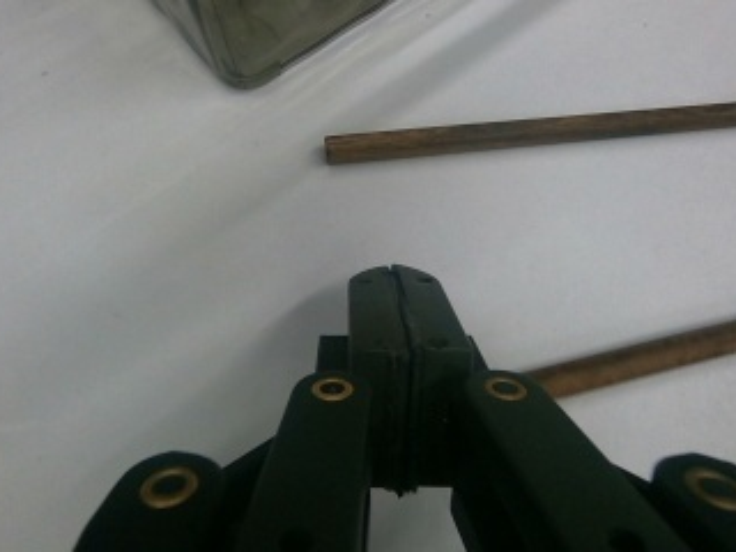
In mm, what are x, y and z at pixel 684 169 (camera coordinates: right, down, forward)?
(81, -28, 132)

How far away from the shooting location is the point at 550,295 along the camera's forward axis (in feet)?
0.399

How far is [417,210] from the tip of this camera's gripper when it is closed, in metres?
0.030

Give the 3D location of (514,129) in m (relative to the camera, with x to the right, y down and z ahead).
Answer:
(0.039, -0.039, 0.134)

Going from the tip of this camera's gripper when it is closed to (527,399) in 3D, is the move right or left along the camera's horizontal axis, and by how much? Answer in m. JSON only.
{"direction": "right", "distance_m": 0.018}

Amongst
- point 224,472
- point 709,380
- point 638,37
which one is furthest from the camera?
point 638,37

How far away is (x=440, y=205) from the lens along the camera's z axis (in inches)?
5.08

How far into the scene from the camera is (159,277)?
0.123 m

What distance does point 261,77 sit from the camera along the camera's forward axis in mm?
135

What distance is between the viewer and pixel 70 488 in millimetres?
108

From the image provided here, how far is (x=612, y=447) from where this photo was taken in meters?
0.111

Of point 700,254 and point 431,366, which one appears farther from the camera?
point 700,254

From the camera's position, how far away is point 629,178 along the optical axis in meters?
0.131

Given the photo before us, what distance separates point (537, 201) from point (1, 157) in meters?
0.146

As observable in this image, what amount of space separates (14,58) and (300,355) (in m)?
0.125

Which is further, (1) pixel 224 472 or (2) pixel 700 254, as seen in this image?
(2) pixel 700 254

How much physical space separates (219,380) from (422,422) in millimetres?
58

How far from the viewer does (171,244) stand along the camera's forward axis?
12.6 cm

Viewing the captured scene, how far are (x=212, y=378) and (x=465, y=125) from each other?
9.2 cm

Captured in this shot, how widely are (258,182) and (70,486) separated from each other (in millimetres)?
85

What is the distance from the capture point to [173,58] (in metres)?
0.143

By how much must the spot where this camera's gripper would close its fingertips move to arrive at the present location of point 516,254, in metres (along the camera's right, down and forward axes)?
(0.032, -0.013, 0.011)

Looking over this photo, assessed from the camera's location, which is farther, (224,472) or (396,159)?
(396,159)

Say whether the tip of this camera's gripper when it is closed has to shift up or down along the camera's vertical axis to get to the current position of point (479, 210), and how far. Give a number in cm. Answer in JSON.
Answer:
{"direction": "up", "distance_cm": 2.4}

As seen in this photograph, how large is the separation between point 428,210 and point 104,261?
0.276 feet

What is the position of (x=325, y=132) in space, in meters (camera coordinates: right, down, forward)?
(-0.012, -0.039, 0.136)

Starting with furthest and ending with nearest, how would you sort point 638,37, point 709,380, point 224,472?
point 638,37 > point 709,380 > point 224,472
